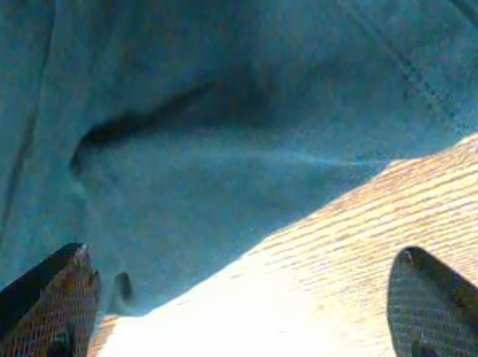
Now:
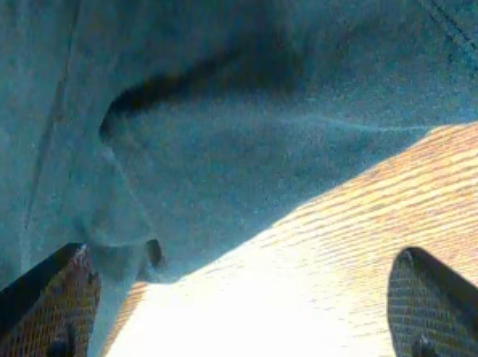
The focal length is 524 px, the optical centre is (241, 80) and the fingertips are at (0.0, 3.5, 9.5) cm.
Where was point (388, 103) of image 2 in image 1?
[349, 138]
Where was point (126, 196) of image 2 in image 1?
[96, 231]
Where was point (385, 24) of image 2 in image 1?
[345, 63]
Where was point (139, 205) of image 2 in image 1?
[109, 239]
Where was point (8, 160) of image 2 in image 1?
out of view
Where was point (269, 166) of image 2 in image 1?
[237, 199]
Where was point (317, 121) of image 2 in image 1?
[282, 155]
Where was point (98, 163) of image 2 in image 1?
[68, 198]
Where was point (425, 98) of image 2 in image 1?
[384, 134]
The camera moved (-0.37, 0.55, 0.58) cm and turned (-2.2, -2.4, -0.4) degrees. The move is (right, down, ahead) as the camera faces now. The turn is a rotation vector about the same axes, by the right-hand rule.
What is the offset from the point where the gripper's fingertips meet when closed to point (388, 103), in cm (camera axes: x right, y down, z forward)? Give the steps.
Same point in image 1: (349, 138)
Lens distortion: small
Corrected for the turn = (349, 138) rotated by (2.2, 2.4, 0.4) degrees = (371, 119)
Parallax in x = 371 - 388 = -17 px
Pixels from centre = 371 - 241 = 130 px
Depth = (focal length × move right - pixels from centre × move ahead) / parallax = (524 × (-0.37) - 130 × 0.58) / (-17) = (-193.88 - 75.4) / (-17) = -269.28 / (-17) = 15.8 cm
Right of the camera = (x - centre x) × depth / focal length = (388 - 241) × 15.8 / 524 = 4.4 cm
Down from the camera = (y - centre y) × depth / focal length = (103 - 80) × 15.8 / 524 = 0.7 cm
From the fingertips = (right, down, depth) - fingertips = (4.4, 0.7, 15.8) - (0.0, 3.5, 9.5) = (4.4, -2.8, 6.3) cm
Between the fingers? no
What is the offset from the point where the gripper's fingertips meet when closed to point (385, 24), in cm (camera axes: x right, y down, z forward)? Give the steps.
Same point in image 1: (345, 63)
Lens distortion: small
Corrected for the turn = (345, 63) rotated by (2.2, 2.4, 0.4) degrees = (368, 43)
Parallax in y = 43 - 24 = 19 px
Pixels from centre = 43 - 80 = -37 px
Depth = (focal length × move down - pixels from centre × move ahead) / parallax = (524 × 0.55 - (-37) × 0.58) / 19 = (288.2 - (-21.46)) / 19 = 309.66 / 19 = 16.3 cm
Right of the camera = (x - centre x) × depth / focal length = (385 - 241) × 16.3 / 524 = 4.5 cm
Down from the camera = (y - centre y) × depth / focal length = (24 - 80) × 16.3 / 524 = -1.7 cm
From the fingertips = (right, down, depth) - fingertips = (4.5, -1.7, 16.3) - (0.0, 3.5, 9.5) = (4.5, -5.2, 6.8) cm
Between the fingers? no
